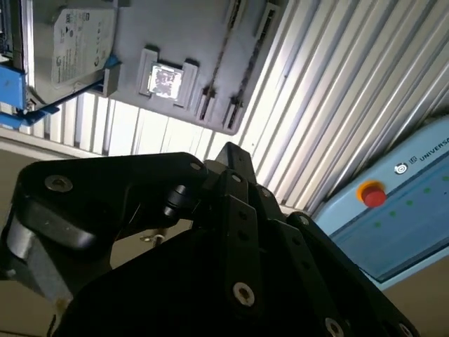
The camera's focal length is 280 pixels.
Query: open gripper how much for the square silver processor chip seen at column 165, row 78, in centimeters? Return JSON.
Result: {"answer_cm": 3.5}
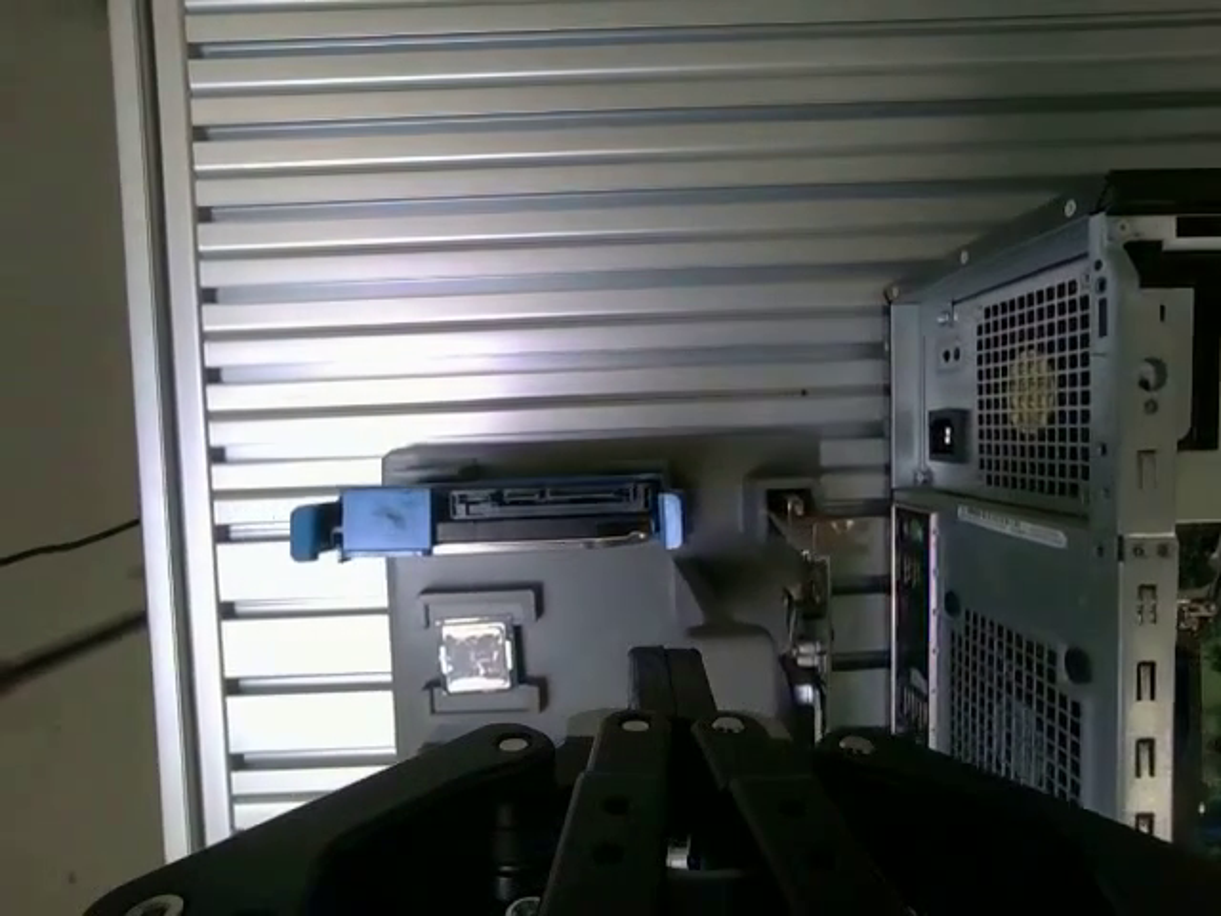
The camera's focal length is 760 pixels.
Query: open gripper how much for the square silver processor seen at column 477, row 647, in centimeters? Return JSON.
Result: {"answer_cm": 3.5}
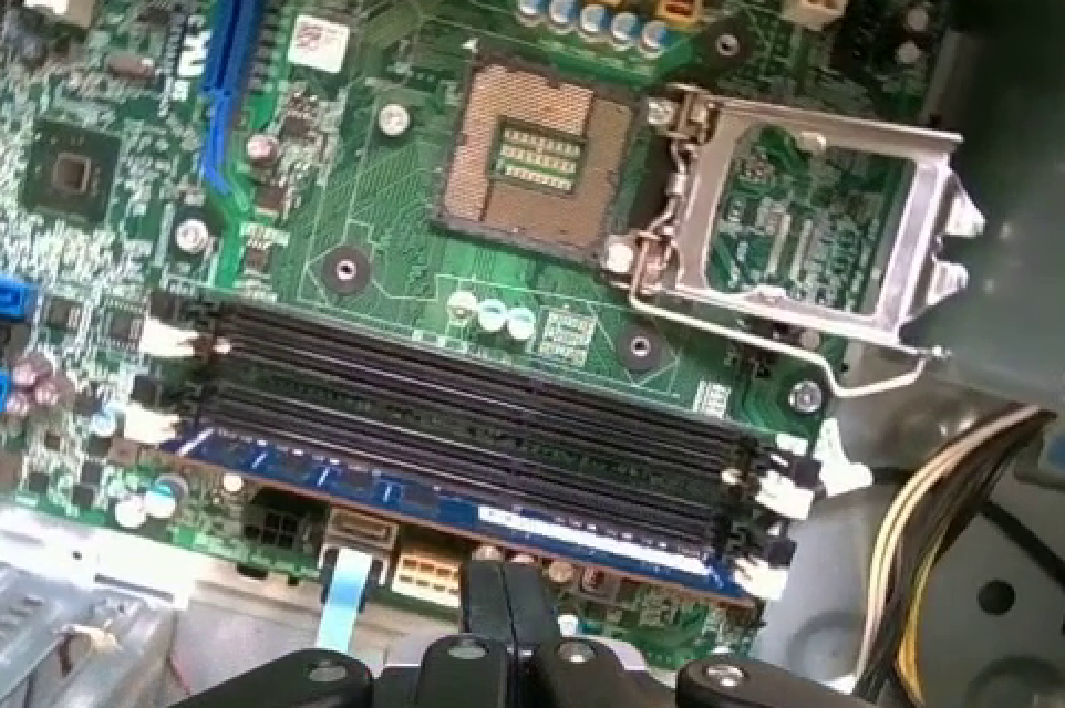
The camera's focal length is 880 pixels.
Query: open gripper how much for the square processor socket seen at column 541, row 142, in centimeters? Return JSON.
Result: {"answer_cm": 4.0}
